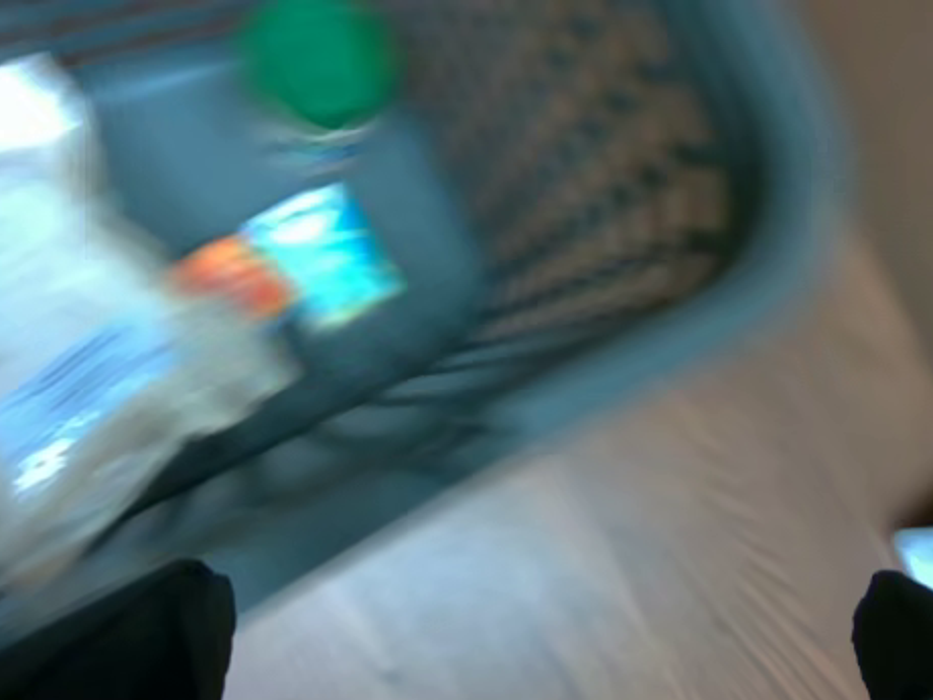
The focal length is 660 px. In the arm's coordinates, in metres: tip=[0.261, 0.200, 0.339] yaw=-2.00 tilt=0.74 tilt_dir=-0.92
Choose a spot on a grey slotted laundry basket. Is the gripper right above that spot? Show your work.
Grey slotted laundry basket: pixel (625, 153)
Going straight down, the gripper lands at: (316, 515)
Gap right in the image ~ 0.096 m
Gap up in the image ~ 0.157 m
Image right, in the arm's axes = (cos(yaw), sin(yaw)) = (cos(-2.00), sin(-2.00)) = (-0.416, -0.909)
Image up, in the arm's axes = (-sin(yaw), cos(yaw)) = (0.909, -0.416)
Move = gap right * image right + gap up * image up = 0.096 * (-0.416, -0.909) + 0.157 * (0.909, -0.416) = (0.103, -0.153) m
Goal = tip + move = (0.261, 0.200) + (0.103, -0.153) = (0.364, 0.047) m
Length of the move = sqrt(0.103**2 + (-0.153)**2) = 0.184 m
Lined up (within 0.02 m)? 0.184 >= 0.02, so no
